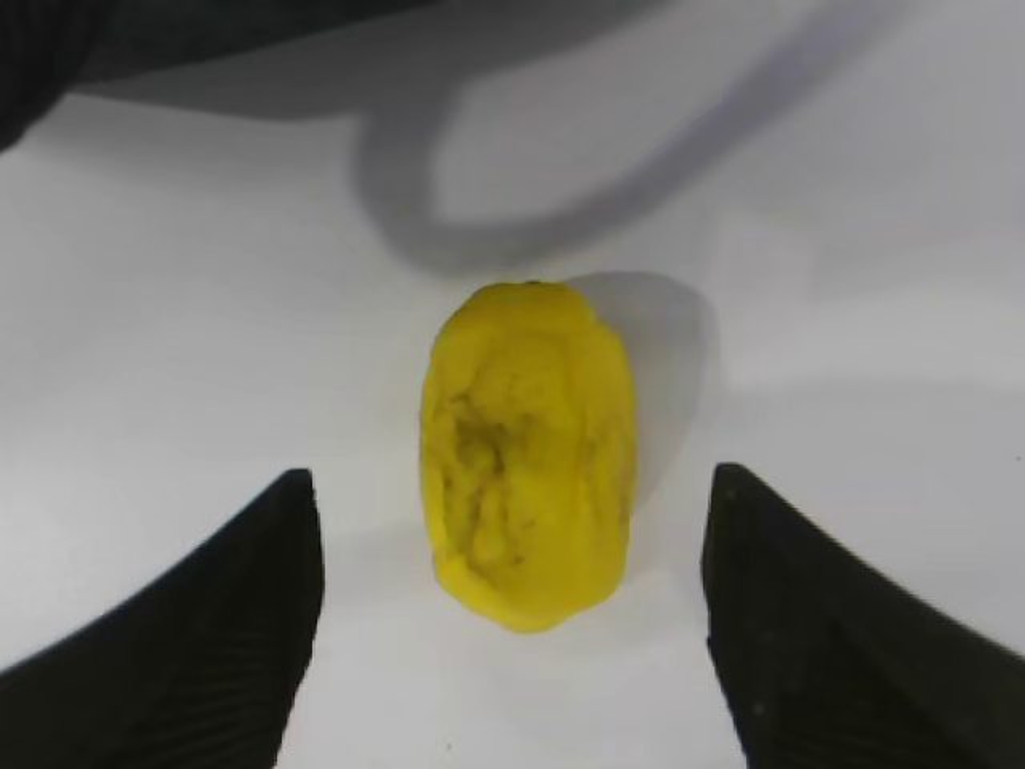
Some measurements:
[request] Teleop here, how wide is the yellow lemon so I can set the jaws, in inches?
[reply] about 1.7 inches
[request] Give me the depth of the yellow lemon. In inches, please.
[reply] about 5.7 inches
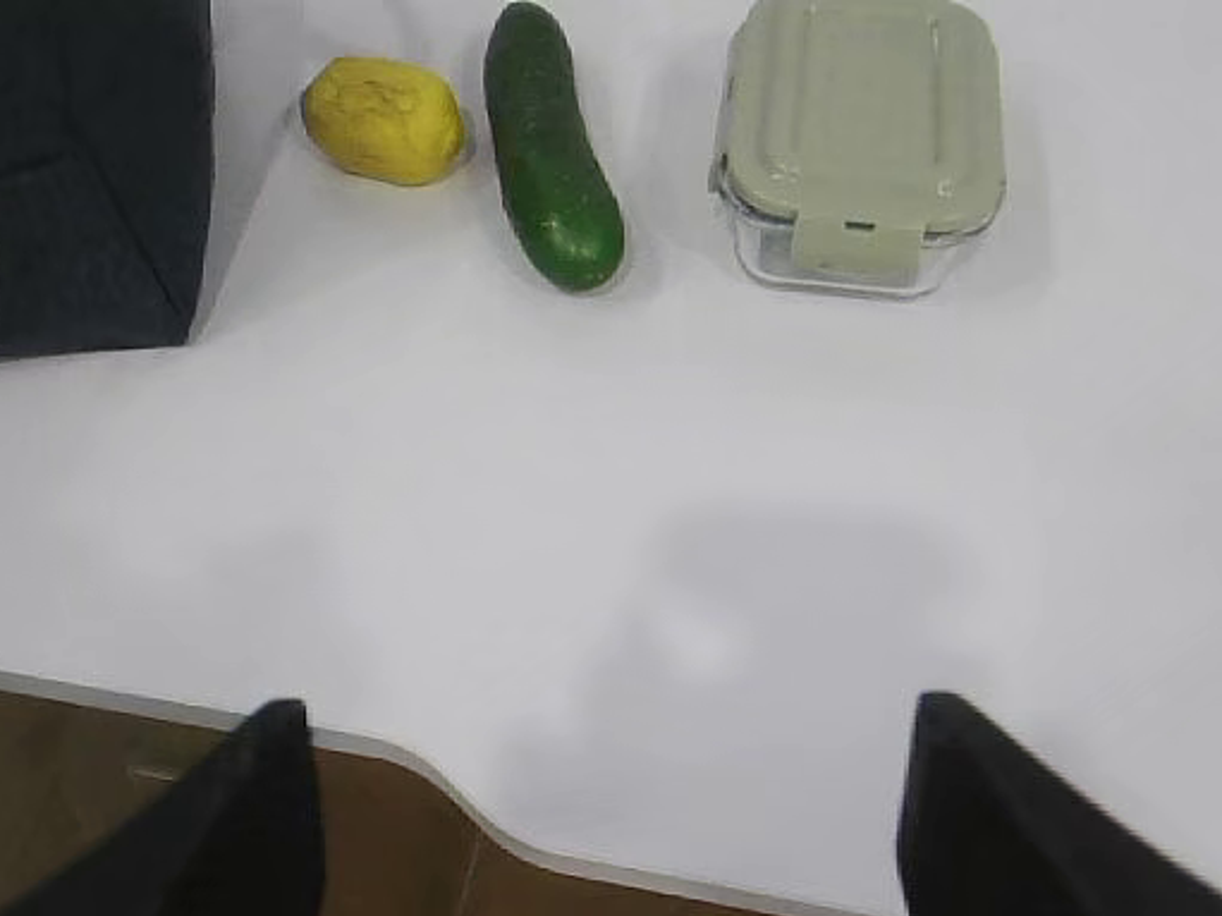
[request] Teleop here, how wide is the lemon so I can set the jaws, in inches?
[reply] about 1.8 inches
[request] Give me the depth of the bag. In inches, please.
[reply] about 14.4 inches
